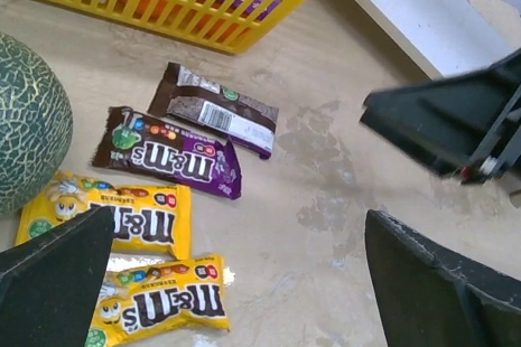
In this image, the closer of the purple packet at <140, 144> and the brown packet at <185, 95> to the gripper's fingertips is the purple packet.
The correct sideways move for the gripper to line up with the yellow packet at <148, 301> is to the left.
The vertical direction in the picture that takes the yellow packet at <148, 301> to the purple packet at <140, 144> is up.
